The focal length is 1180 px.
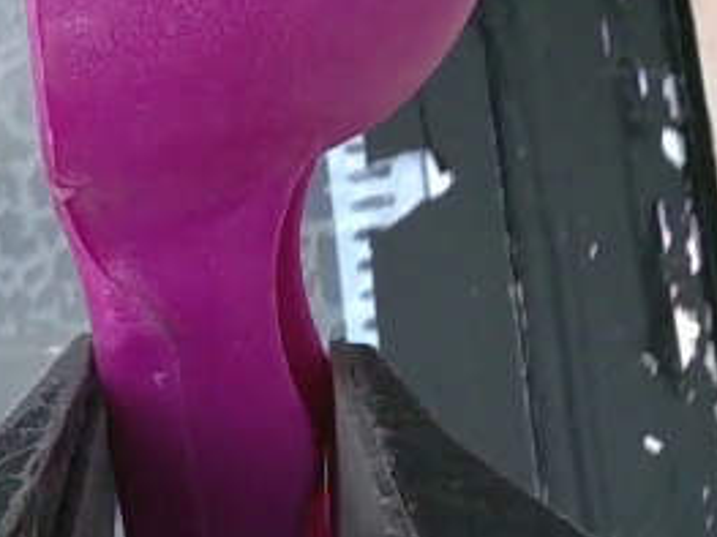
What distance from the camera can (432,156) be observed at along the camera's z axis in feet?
1.377

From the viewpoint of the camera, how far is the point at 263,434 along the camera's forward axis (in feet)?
0.405

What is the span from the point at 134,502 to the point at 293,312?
26mm

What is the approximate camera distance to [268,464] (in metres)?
0.124

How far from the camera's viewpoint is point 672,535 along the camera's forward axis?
15.07 inches

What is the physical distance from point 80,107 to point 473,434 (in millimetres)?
319

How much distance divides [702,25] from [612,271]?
0.275 feet

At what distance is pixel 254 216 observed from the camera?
0.389 feet

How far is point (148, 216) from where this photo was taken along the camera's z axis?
11.4cm

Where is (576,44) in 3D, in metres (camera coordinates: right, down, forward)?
(0.073, -0.076, 0.401)

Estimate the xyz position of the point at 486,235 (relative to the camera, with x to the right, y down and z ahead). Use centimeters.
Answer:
(4.3, -1.2, 41.0)

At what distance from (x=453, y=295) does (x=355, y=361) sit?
0.937 feet

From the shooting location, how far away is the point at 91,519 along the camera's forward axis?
0.097m

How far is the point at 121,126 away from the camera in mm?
107

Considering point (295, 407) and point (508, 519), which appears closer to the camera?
point (508, 519)

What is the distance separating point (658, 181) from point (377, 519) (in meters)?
0.315

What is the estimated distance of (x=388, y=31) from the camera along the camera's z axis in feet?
0.359

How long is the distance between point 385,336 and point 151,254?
0.312 meters

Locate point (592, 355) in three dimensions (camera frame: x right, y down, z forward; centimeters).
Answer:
(7.6, 2.8, 39.6)
